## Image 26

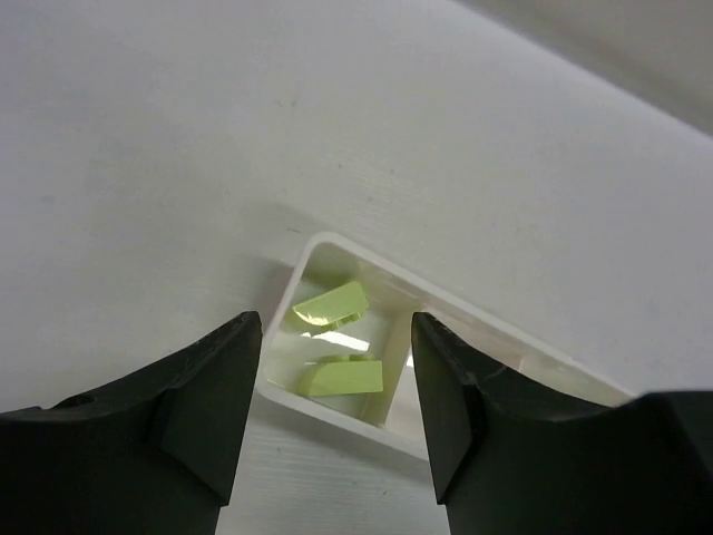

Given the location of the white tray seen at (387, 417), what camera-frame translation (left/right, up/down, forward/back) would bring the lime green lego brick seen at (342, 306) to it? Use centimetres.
right by 2.7, down by 6.7, back by 0.9
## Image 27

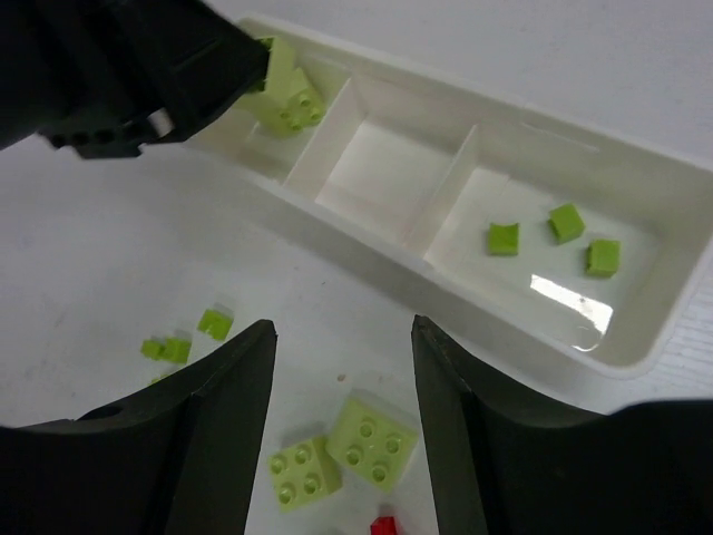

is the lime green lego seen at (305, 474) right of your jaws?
No
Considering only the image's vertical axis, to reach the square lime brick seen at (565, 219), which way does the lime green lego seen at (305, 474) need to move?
up
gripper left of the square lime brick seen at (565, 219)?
Yes
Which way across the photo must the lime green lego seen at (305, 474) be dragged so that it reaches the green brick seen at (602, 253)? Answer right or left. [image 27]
right
